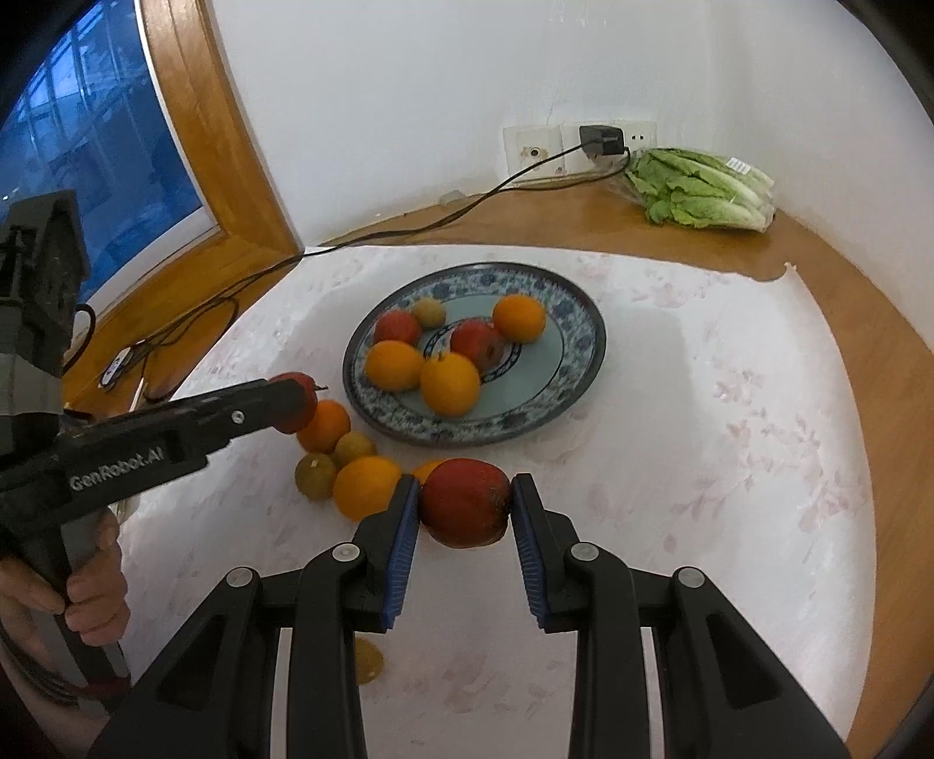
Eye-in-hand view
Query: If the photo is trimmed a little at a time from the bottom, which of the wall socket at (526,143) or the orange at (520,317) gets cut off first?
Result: the orange
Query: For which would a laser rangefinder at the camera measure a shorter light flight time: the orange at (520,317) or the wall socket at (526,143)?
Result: the orange
